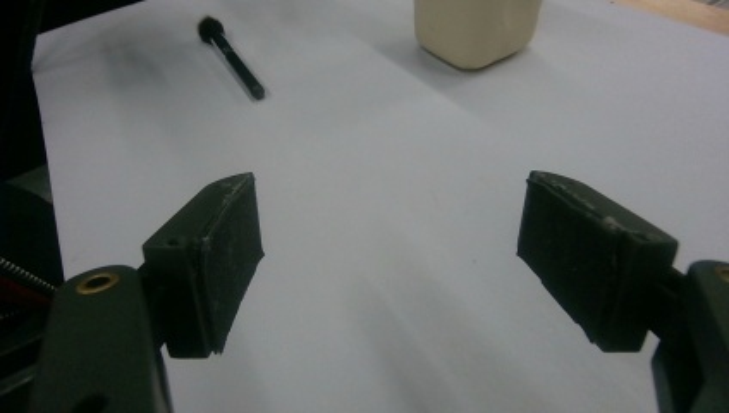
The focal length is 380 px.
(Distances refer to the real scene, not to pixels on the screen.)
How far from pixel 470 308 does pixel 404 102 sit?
17.2 cm

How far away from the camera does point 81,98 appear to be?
34.5 cm

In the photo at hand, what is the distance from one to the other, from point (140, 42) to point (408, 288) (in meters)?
0.415

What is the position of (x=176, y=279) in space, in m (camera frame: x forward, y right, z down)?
(0.070, -0.035, 0.014)

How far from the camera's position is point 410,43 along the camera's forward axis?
0.346 metres

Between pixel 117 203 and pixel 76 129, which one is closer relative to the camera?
pixel 117 203

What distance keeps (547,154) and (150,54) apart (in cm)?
39.4

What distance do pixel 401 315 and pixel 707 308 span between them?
12.9cm

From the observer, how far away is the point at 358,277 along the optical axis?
0.195 metres

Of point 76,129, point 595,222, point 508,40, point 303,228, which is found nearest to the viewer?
point 595,222

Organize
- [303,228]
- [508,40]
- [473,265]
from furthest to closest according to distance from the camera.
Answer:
1. [508,40]
2. [303,228]
3. [473,265]

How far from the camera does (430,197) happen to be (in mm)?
224

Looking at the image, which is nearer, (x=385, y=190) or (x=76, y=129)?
(x=385, y=190)

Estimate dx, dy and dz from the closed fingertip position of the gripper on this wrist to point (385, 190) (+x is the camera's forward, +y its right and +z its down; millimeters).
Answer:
(120, 5, -16)

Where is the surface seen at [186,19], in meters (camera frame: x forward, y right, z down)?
(0.435, -0.208, -0.219)

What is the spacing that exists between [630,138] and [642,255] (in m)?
0.210

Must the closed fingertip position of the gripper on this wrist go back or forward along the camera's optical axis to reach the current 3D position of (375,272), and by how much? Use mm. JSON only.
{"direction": "forward", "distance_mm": 83}

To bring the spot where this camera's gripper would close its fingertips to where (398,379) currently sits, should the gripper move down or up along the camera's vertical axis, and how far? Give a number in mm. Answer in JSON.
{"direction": "down", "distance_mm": 68}

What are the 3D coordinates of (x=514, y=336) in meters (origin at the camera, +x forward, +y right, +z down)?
(0.166, 0.067, 0.058)

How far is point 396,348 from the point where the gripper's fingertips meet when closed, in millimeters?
81

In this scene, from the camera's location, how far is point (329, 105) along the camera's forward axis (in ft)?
0.971

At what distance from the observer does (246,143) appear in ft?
0.907

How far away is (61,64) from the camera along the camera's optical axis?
39.8cm

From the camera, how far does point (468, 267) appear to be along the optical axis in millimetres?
191

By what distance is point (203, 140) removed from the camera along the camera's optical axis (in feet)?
0.934

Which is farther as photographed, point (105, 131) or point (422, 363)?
point (105, 131)

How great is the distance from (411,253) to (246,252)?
0.398 feet
